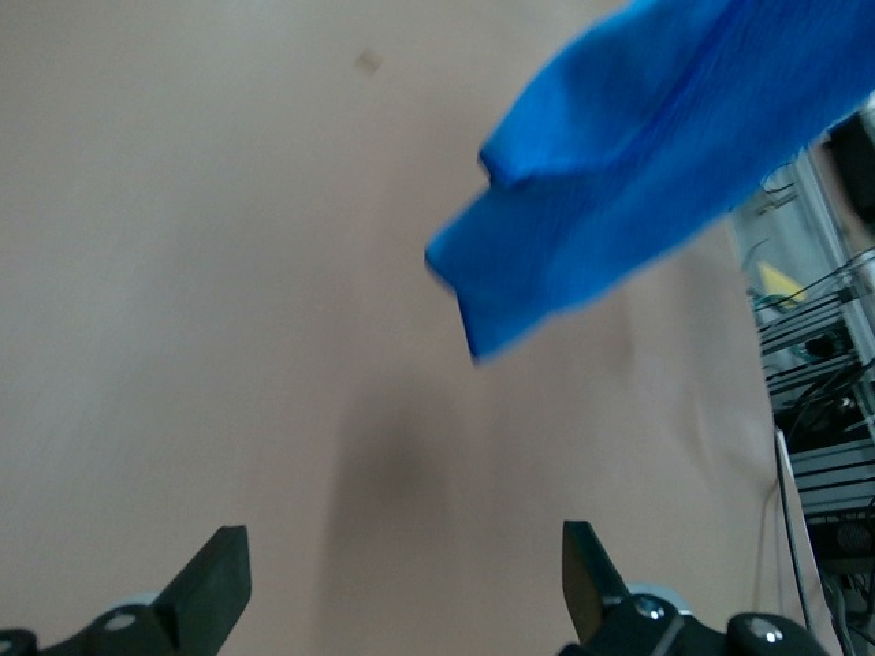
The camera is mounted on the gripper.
[INFO] gripper advance to level with the bright blue towel seen at 661,116: 79 millimetres
[INFO] Hand cam up/down from the gripper's centerline for the bright blue towel seen at 661,116: up
[INFO] the bright blue towel seen at 661,116 left/right from fingers: 106 millimetres to the right
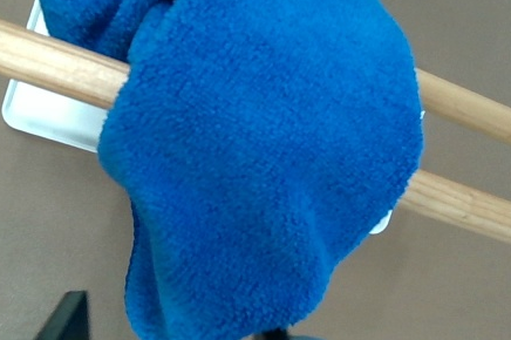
[INFO] Hand cam up/down from the gripper's centerline for the bright blue towel seen at 261,135: up
[INFO] the bright blue towel seen at 261,135 left/right from fingers: 27 millimetres to the right
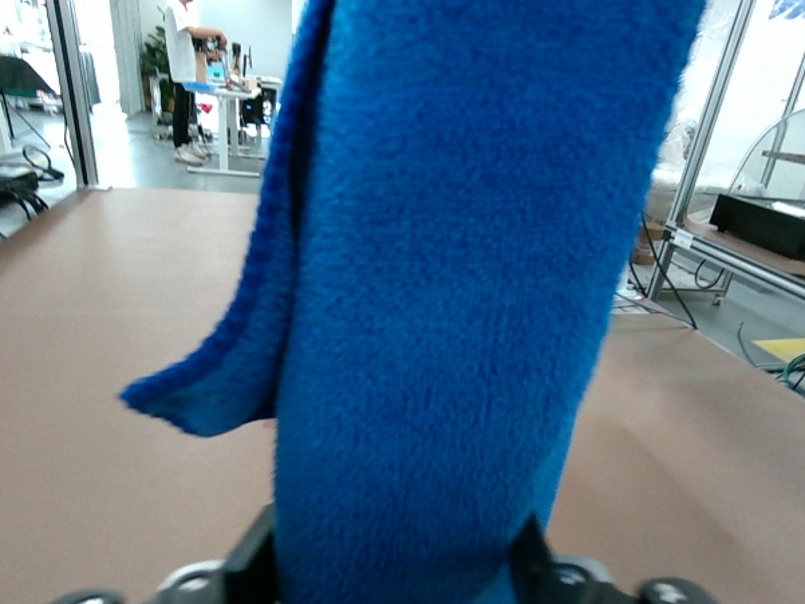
[INFO] Hand cam up/down from the gripper's centerline for the bright blue towel seen at 465,150: up
[INFO] the bright blue towel seen at 465,150 left/right from fingers: 16 millimetres to the right
